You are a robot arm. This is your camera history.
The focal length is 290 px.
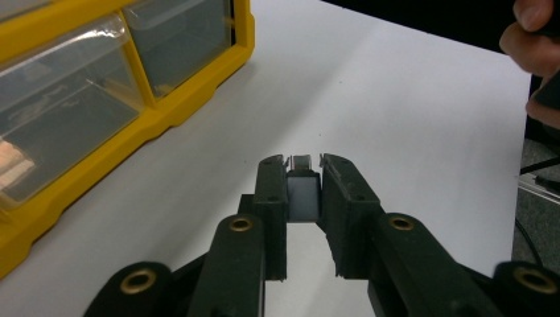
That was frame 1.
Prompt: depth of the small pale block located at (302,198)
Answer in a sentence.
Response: The camera is separated from the small pale block located at (302,198) by 9 cm.

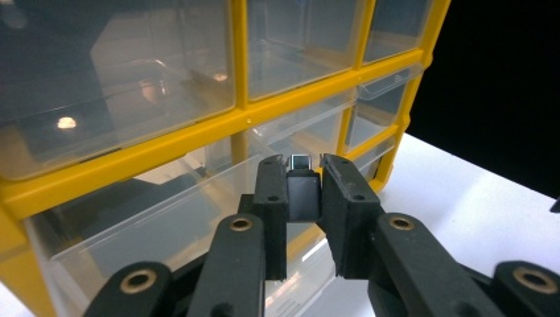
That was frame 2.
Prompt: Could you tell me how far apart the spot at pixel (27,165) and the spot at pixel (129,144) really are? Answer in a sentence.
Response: Measured point to point, the spot at pixel (27,165) and the spot at pixel (129,144) are 4 cm apart.

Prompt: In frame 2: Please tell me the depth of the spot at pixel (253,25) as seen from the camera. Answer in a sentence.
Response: The distance between the lens and the spot at pixel (253,25) is 17 cm.

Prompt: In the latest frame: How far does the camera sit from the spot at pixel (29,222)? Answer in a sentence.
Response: The image puts the spot at pixel (29,222) at a depth of 12 cm.

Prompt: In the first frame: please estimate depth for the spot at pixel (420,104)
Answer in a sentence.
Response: The spot at pixel (420,104) is at a depth of 30 cm.

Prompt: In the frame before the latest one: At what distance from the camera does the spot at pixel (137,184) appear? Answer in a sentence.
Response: Seen from the camera, the spot at pixel (137,184) lies at a depth of 22 cm.

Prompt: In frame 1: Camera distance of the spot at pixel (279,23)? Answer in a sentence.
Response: As far as I can tell, the spot at pixel (279,23) is 39 cm from the camera.

